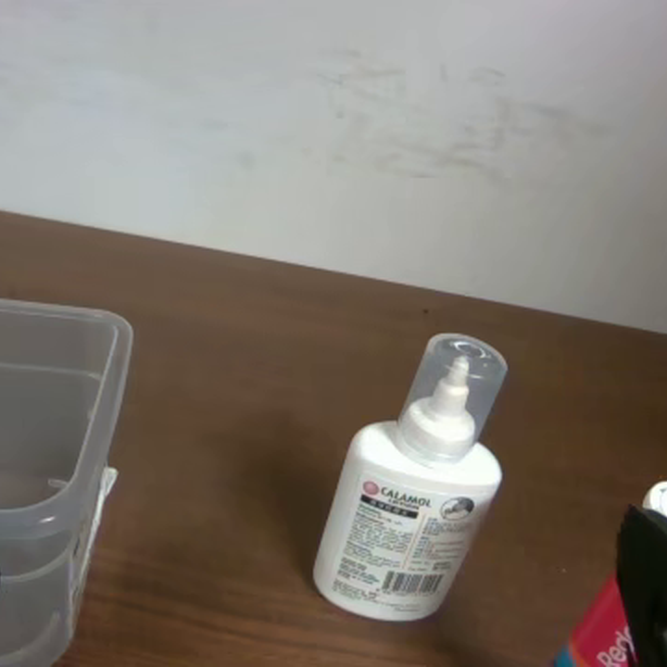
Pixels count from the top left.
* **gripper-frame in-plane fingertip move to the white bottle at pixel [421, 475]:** 5 cm to the right, then 8 cm down.
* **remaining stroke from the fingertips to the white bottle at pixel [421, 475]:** 12 cm.
